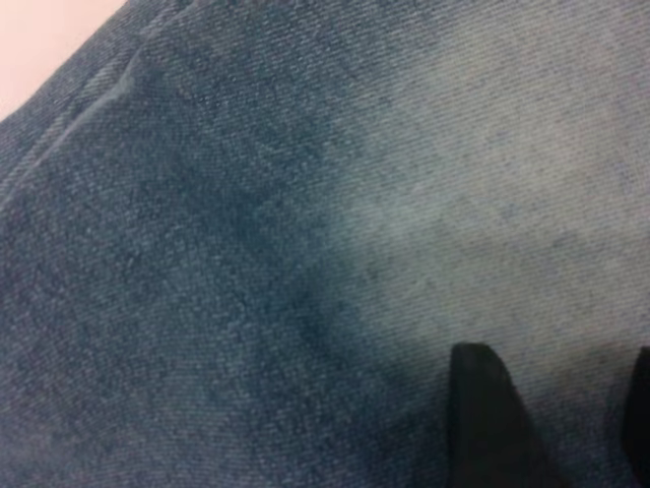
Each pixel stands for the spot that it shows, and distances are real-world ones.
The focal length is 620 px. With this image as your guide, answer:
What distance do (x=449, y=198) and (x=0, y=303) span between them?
0.312 ft

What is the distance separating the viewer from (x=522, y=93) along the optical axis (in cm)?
12.7

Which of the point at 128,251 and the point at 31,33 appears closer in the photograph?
the point at 128,251

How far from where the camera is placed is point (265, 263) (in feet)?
0.42

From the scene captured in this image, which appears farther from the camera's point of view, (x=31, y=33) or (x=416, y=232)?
(x=31, y=33)

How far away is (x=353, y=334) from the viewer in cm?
12.3

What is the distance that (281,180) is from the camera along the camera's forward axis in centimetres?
13.2

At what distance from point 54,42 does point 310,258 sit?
0.302 feet

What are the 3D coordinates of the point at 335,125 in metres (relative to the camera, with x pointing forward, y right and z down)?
(0.132, 0.001, -0.027)

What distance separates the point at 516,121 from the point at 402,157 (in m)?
0.02

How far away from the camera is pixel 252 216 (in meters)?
0.13

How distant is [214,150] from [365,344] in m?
0.05

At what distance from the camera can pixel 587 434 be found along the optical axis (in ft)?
0.39

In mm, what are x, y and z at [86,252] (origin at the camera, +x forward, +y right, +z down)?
(131, -51, 0)

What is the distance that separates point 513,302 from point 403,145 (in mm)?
39

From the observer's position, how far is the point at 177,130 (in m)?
0.14

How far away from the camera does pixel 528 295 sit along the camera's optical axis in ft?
0.41

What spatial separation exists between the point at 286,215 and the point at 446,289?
36mm

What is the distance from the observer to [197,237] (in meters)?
0.13

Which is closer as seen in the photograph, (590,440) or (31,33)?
(590,440)

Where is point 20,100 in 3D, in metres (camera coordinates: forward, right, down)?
(0.161, -0.079, -0.039)
